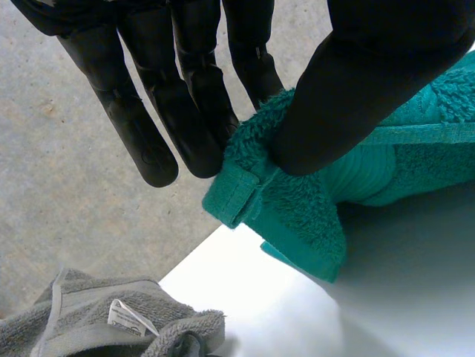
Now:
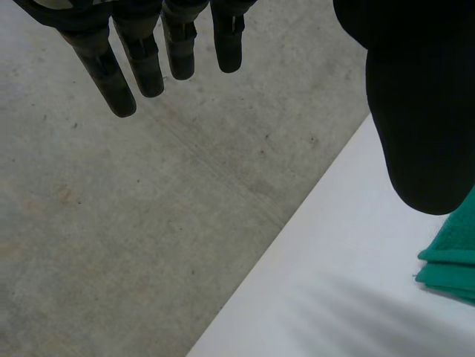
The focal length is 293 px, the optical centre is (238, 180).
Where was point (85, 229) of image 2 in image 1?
[66, 149]
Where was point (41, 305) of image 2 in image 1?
[8, 217]
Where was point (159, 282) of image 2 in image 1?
[133, 216]
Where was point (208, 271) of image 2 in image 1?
[184, 214]
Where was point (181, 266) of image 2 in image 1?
[158, 204]
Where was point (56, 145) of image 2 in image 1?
[45, 55]
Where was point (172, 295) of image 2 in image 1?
[145, 231]
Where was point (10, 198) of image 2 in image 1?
out of view
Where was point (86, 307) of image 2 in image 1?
[56, 227]
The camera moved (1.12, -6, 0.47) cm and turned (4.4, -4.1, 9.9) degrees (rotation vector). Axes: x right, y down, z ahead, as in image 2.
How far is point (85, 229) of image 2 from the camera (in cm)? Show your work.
Match in image 1: (66, 149)
Lens distortion: small
With the camera's turn undone = (66, 149) rotated by (-4.4, 4.1, -9.9) degrees = (92, 199)
Disparity in y = 199 − 229 = -30 px
Pixels from centre = 199 − 180 = 19 px
Depth = (focal length × move down − pixels from centre × move ahead) ÷ disparity = (293 × (-6) − 19 × 0.47) ÷ (-30) = (-1758 − 8.93) ÷ (-30) = -1766.93 ÷ (-30) = 58.9 cm
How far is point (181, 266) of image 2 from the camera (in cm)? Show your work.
Match in image 1: (158, 204)
Lens distortion: small
With the camera's turn undone = (158, 204) rotated by (-4.4, 4.1, -9.9) degrees = (186, 238)
Disparity in y = 238 − 266 = -28 px
Pixels from centre = 238 − 180 = 58 px
Depth = (focal length × move down − pixels from centre × move ahead) ÷ disparity = (293 × (-6) − 58 × 0.47) ÷ (-28) = (-1758 − 27.26) ÷ (-28) = -1785.26 ÷ (-28) = 63.8 cm
